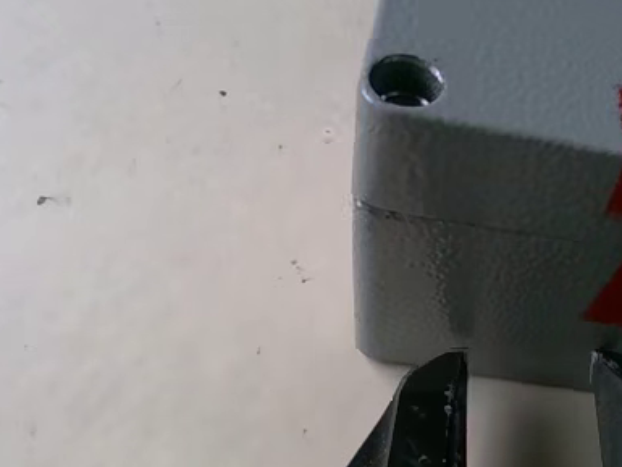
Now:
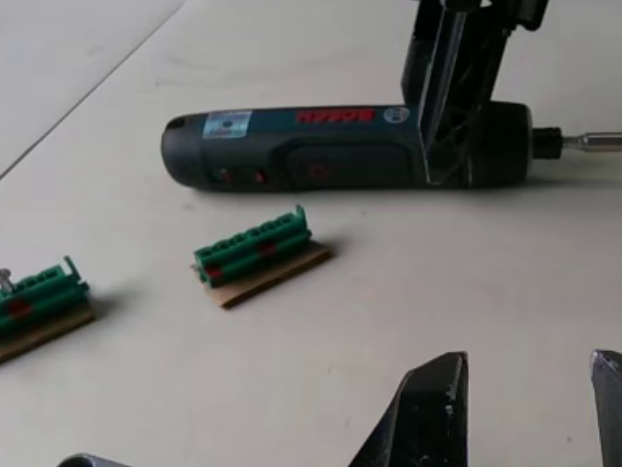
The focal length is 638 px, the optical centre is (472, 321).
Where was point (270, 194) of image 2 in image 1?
out of view
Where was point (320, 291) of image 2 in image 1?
out of view
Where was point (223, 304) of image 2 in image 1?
out of view
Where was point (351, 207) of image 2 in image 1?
out of view
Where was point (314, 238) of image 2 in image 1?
out of view
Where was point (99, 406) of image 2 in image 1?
out of view
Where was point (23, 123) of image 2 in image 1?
out of view
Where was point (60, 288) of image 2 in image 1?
out of view
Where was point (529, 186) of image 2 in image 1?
out of view
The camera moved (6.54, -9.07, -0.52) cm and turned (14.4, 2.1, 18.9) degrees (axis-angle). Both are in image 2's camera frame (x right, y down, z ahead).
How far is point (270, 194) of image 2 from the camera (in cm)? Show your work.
Match in image 1: out of view, so can't triangulate
Depth by eye ~ 30.5 cm
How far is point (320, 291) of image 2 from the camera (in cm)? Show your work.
Match in image 1: out of view, so can't triangulate
Depth by eye ~ 25.6 cm
